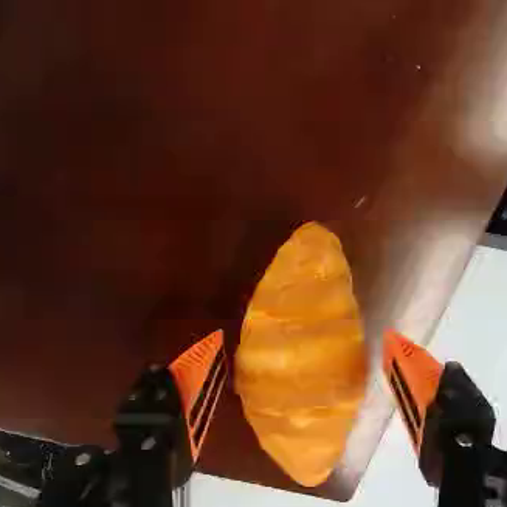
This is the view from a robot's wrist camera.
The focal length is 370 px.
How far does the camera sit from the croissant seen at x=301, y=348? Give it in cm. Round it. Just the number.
17
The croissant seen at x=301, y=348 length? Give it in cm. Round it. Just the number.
13
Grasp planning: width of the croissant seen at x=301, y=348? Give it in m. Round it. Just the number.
0.06
